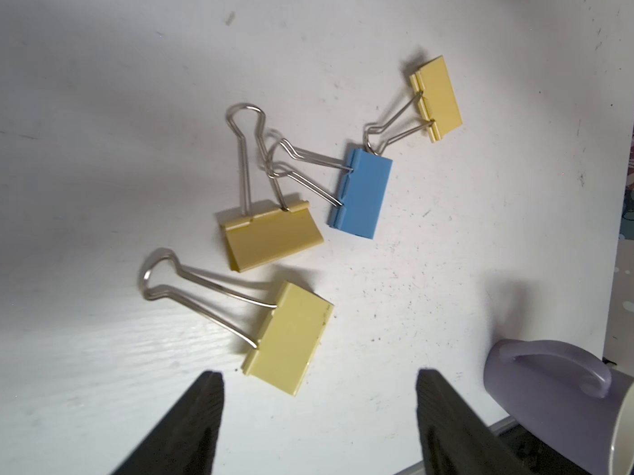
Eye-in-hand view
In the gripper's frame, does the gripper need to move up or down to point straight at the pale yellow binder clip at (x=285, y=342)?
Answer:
Down
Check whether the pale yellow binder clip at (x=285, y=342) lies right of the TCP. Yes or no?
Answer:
No
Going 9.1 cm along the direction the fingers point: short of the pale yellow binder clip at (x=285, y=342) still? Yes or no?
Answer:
No
